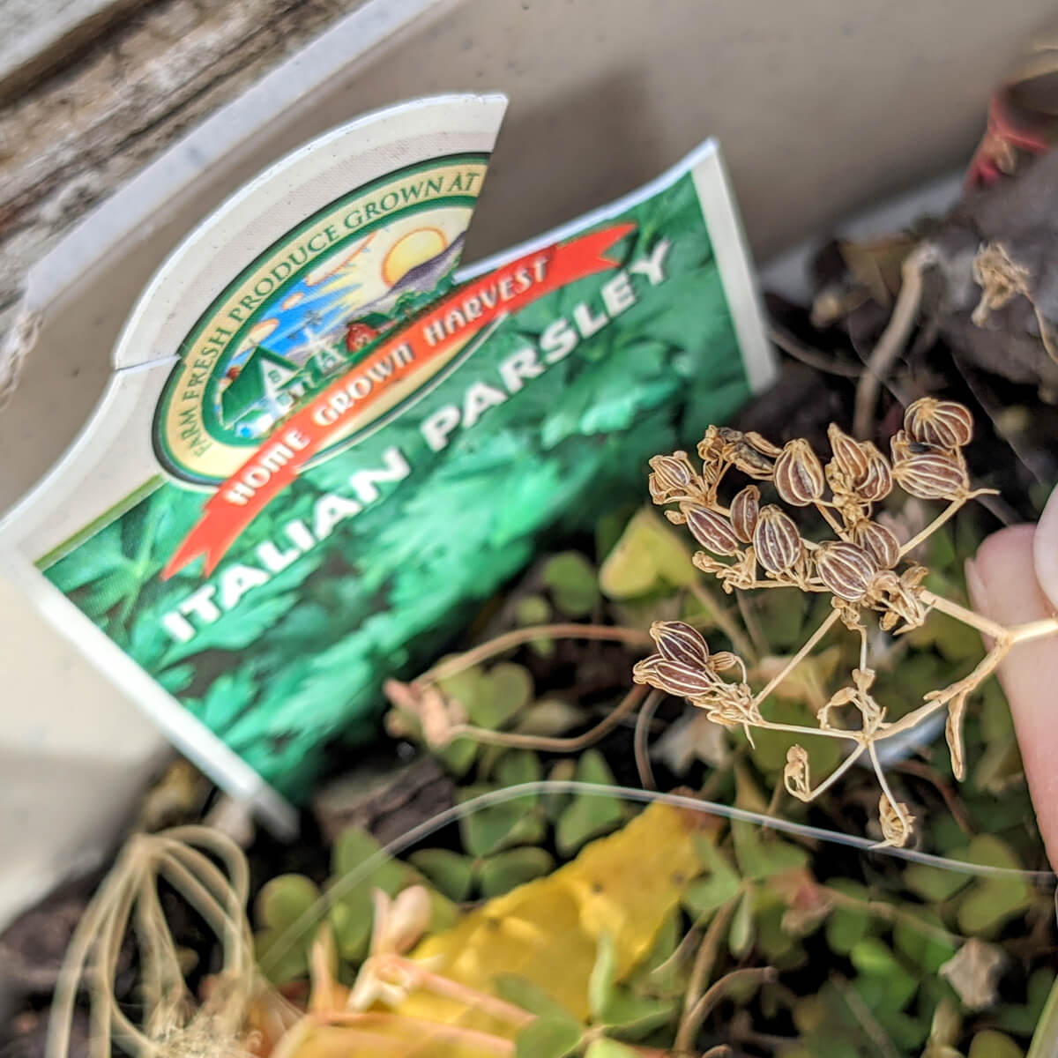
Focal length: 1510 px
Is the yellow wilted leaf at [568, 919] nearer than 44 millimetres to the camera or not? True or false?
False
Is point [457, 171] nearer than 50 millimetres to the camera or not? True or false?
False
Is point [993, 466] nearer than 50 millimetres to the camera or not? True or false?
False
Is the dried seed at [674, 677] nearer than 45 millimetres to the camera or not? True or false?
False
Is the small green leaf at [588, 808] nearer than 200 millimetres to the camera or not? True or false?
True
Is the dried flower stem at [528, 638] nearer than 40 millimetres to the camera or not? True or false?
False
